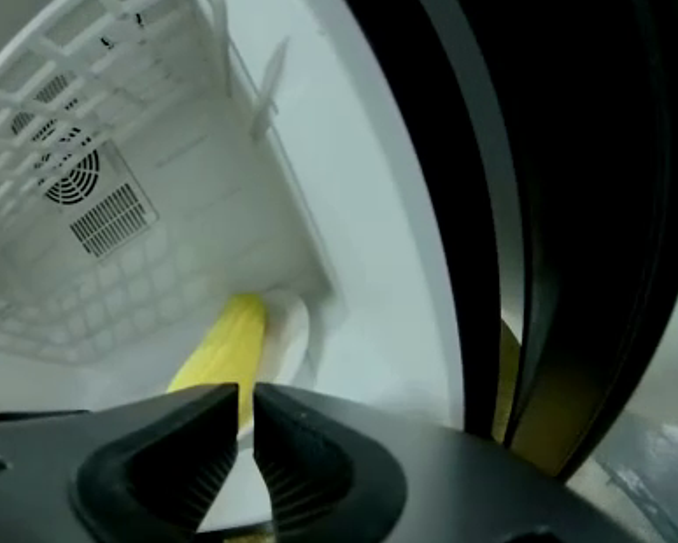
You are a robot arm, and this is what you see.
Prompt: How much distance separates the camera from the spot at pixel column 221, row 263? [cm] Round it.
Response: Depth: 26cm.

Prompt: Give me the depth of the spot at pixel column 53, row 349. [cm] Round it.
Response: The depth is 20cm.

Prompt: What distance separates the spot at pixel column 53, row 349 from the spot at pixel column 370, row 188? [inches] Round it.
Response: My estimate is 16in.

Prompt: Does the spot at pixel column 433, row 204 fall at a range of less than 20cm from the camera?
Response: Yes

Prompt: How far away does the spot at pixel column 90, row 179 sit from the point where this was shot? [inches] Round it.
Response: Around 7in.

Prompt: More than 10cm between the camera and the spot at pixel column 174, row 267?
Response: Yes

